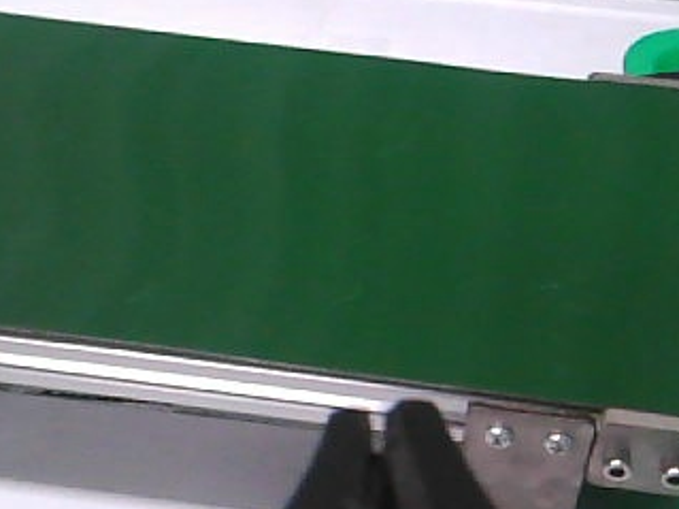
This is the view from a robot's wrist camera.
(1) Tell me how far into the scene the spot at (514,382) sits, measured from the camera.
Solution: About 27.7 centimeters.
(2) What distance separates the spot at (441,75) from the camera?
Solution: About 37.6 centimeters.
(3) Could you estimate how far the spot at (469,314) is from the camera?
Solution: About 29.5 centimeters.
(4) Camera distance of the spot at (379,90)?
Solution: About 36.9 centimeters.
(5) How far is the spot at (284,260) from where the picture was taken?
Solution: About 30.8 centimeters.
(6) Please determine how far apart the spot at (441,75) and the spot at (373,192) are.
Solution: About 6.9 centimeters.
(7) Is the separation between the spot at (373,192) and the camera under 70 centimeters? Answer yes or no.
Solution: Yes.
